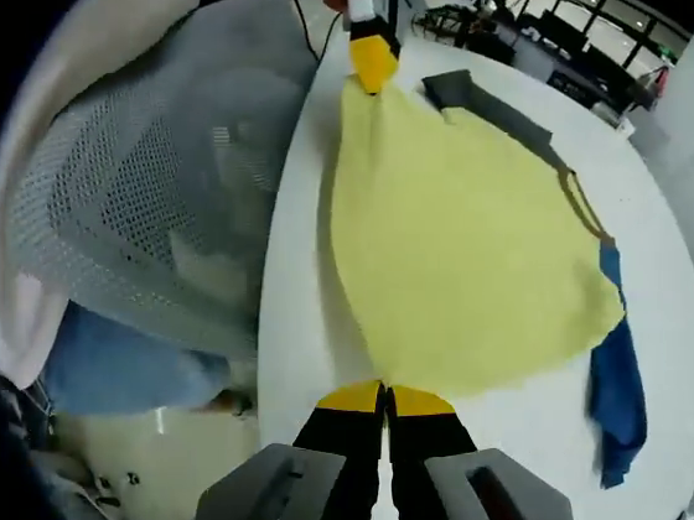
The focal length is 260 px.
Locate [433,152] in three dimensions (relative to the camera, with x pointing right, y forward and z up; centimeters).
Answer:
(8.1, 23.1, 10.5)

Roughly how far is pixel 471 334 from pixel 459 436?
0.10 metres

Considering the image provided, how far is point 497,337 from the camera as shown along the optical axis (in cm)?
15.7

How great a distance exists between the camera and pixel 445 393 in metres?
0.14

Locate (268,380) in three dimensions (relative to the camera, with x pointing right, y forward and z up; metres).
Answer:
(-0.053, 0.152, -0.077)

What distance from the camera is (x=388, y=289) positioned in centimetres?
16.8

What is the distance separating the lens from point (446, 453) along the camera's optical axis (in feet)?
0.18

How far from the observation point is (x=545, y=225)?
8.44 inches

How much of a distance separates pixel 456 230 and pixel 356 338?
0.370ft

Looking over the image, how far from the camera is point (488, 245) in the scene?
192mm

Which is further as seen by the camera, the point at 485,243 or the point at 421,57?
the point at 421,57

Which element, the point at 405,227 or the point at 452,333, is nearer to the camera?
the point at 452,333

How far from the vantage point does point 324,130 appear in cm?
25.8

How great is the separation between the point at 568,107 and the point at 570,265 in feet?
2.07

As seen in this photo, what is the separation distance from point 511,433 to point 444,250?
0.15 meters

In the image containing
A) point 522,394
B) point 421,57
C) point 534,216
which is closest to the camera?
point 522,394

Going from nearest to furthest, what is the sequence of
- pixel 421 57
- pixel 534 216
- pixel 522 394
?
pixel 522 394 → pixel 534 216 → pixel 421 57

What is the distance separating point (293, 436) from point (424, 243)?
6.40 inches

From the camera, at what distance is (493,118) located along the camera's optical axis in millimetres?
303

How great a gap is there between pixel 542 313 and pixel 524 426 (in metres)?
0.10

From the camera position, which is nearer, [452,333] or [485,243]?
[452,333]

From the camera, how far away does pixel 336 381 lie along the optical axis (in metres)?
0.15

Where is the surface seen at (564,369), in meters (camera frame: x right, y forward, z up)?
(0.188, 0.157, -0.098)
